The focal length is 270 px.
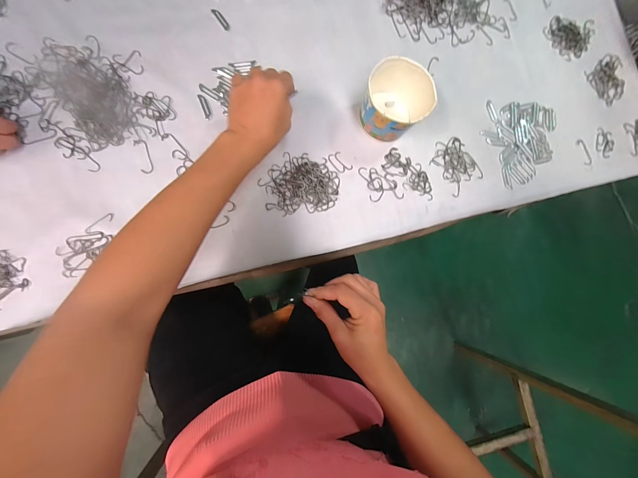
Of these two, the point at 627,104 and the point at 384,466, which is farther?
the point at 627,104

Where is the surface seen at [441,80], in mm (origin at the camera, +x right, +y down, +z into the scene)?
(202, -263, 450)

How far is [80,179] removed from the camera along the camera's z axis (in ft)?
1.19

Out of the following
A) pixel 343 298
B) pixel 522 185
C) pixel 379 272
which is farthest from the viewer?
pixel 379 272

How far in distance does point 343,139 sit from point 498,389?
1.30 metres

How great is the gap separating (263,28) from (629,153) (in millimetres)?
663

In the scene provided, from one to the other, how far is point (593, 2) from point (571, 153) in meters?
0.30

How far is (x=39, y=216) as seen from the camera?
0.35 metres

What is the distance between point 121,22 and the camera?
0.39 m

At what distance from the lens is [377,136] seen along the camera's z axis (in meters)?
0.41

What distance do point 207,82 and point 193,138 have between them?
0.284 feet

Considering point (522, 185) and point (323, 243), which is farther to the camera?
point (522, 185)

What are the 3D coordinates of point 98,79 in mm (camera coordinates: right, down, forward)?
(-305, -220, 376)

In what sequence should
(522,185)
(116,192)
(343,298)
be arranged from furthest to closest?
(522,185) > (116,192) > (343,298)

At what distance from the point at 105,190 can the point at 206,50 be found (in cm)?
24.8

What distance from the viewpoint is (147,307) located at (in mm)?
226

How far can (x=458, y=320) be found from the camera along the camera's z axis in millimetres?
1187

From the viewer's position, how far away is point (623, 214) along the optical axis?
1.38 meters

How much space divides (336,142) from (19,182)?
42.5 centimetres

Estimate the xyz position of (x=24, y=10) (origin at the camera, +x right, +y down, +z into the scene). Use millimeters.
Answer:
(-403, -313, 373)

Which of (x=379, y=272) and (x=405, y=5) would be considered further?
(x=379, y=272)

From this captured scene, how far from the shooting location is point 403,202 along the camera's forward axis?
418mm

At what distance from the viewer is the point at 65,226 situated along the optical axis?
352 millimetres
